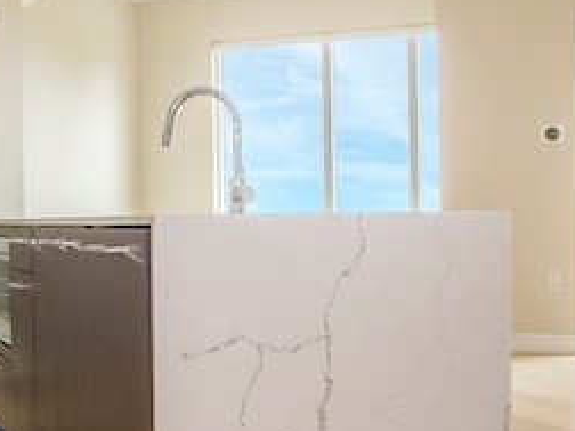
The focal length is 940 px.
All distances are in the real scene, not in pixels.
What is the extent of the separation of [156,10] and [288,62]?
3.65ft

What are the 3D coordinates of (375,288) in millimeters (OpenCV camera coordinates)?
(163, 139, 1808)

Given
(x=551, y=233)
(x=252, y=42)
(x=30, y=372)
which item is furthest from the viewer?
(x=252, y=42)

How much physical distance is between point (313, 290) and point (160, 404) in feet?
1.16

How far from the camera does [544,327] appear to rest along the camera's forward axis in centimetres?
569

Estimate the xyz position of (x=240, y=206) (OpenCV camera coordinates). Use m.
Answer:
(-0.12, -0.02, 2.33)

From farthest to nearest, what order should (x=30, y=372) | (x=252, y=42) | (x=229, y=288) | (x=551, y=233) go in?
(x=252, y=42) → (x=551, y=233) → (x=30, y=372) → (x=229, y=288)

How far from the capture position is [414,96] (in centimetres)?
677

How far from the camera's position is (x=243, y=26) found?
7.04 metres

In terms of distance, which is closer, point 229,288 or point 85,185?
point 229,288

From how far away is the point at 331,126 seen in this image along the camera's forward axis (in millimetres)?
7032

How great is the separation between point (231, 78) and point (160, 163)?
2.77ft

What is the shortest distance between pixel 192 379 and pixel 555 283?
4.36m

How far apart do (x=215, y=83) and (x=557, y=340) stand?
10.3 ft

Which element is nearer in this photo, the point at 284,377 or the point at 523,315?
the point at 284,377

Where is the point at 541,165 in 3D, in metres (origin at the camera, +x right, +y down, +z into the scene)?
(1.47, -0.29, 5.67)

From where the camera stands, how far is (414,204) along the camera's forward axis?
22.2 ft

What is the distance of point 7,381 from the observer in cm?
301

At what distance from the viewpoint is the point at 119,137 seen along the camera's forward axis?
6.98 metres

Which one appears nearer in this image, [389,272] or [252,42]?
[389,272]

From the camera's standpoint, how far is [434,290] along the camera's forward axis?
1.86 m

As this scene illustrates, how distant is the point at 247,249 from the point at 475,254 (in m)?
0.48

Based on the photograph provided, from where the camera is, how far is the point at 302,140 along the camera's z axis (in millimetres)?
7181
